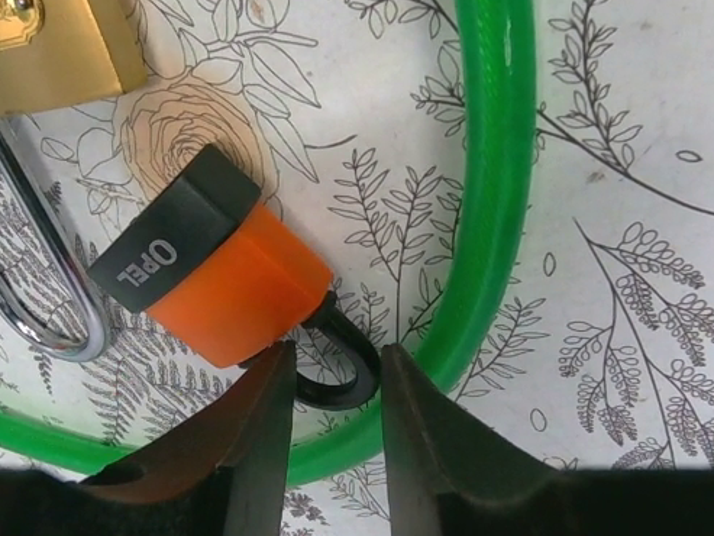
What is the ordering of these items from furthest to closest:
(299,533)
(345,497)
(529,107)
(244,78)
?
(299,533)
(345,497)
(244,78)
(529,107)

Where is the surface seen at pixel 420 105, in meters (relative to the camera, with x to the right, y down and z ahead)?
(0.012, -0.031, 0.121)

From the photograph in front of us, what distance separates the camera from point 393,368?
0.402ft

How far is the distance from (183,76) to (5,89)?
0.122 feet

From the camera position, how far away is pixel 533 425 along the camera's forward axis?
0.520 feet

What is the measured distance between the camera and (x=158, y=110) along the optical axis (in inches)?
5.53

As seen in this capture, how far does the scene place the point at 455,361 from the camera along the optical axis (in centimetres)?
14.0

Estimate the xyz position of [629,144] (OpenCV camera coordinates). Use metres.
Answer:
(0.049, -0.022, 0.113)

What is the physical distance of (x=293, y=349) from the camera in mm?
140

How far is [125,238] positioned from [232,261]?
0.076ft

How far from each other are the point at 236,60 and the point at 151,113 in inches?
1.08

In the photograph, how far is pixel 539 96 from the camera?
0.113 m

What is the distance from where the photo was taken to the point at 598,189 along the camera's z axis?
119mm

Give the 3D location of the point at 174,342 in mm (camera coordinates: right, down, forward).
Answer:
(-54, 22, 185)

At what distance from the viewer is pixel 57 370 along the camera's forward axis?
0.705 ft

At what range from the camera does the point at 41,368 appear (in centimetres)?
21.7

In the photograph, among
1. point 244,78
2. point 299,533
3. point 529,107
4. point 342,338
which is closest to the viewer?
point 529,107

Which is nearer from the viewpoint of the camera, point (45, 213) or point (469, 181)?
point (469, 181)

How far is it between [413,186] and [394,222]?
0.010 meters

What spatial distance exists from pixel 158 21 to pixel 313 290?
0.065m

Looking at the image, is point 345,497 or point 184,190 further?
point 345,497

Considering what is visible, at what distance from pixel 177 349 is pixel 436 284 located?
0.284 feet

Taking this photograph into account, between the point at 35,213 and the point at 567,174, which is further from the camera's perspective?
the point at 35,213
